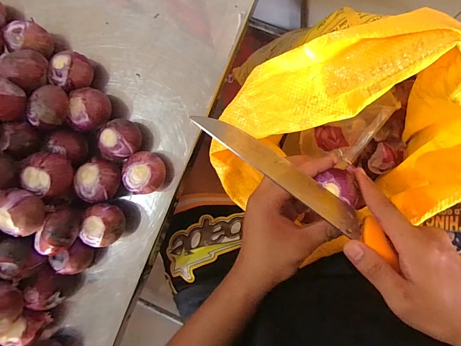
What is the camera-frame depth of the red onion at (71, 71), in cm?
40.7
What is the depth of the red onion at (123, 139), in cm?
39.6
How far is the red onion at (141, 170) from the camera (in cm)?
39.6
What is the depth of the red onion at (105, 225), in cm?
39.7
